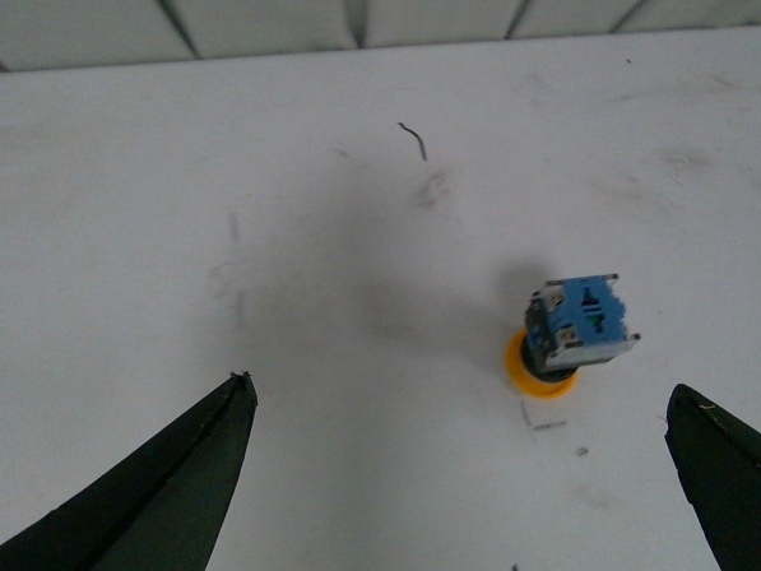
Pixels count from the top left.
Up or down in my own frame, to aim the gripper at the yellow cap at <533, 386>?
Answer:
Move down.
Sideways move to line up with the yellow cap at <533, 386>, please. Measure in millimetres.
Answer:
54 millimetres to the right, approximately.
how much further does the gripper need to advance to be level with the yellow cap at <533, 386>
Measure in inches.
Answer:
4.6 inches.
